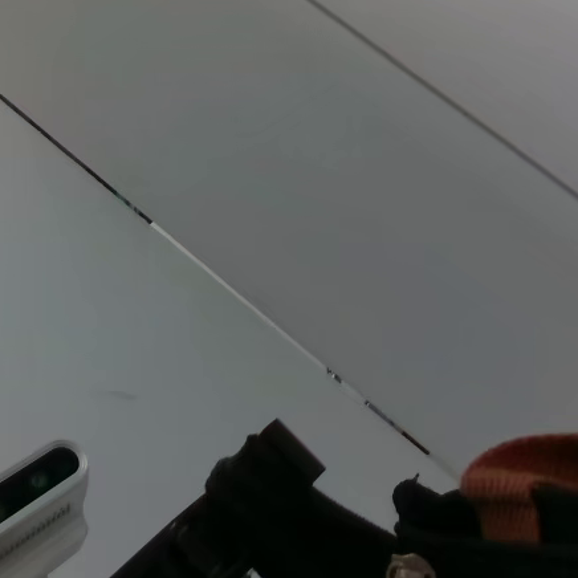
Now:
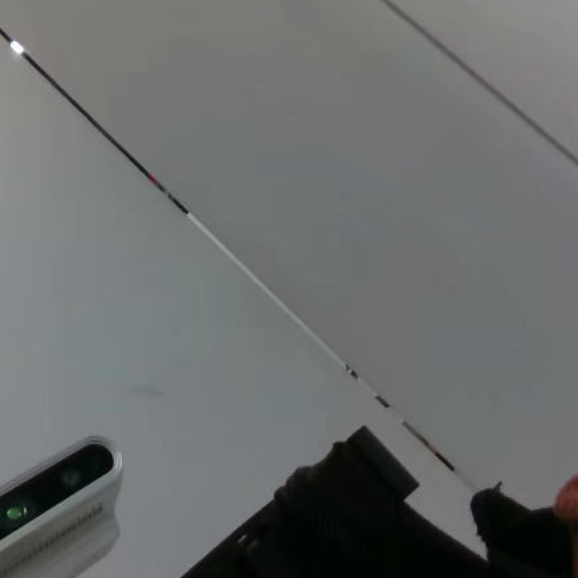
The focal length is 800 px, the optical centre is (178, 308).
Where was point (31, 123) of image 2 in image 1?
out of view
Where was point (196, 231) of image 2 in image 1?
[163, 240]
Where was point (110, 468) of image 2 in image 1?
[76, 469]
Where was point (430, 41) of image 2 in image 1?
[366, 44]
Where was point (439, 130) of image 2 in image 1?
[382, 129]
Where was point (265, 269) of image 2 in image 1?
[232, 274]
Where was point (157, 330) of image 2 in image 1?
[129, 341]
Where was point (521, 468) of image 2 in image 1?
[491, 450]
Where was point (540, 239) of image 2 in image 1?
[485, 226]
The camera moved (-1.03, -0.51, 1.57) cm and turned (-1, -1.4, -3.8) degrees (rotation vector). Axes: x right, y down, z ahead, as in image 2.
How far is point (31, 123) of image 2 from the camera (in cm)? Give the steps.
Match in image 1: out of view, so can't triangulate
Depth by eye ≈ 89.4 cm
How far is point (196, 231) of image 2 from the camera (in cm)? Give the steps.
Match in image 1: (163, 240)
Lens distortion: small
With the camera's turn undone = (163, 240) rotated by (1, 1.4, 3.8) degrees = (188, 226)
Shift in x = 188 - 196 = -8 px, too small to triangulate
Depth by eye ≈ 87.7 cm
